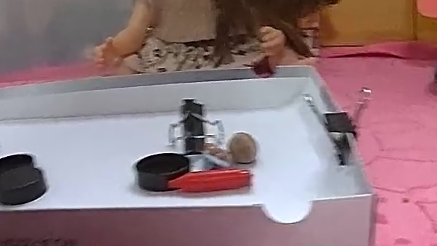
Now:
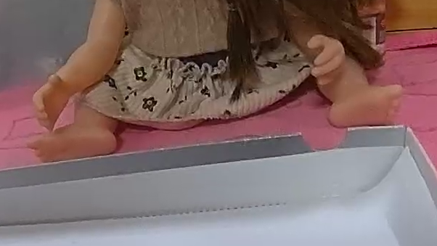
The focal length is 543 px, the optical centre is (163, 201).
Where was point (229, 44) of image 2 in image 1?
[215, 36]
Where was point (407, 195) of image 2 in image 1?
[309, 101]
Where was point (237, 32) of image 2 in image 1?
[221, 27]
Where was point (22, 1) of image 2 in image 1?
[78, 6]
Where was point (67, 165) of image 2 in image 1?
[119, 79]
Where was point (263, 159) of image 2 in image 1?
[230, 79]
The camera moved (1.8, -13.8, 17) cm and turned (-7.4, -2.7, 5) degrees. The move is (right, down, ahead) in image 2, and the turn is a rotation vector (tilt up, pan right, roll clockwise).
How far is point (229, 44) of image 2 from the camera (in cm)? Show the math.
In image 1: (215, 36)
Lens distortion: too large to triangulate
Depth ≈ 31.4 cm
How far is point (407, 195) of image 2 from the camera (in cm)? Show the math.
In image 1: (309, 101)
Lens distortion: too large to triangulate
Depth ≈ 20.7 cm
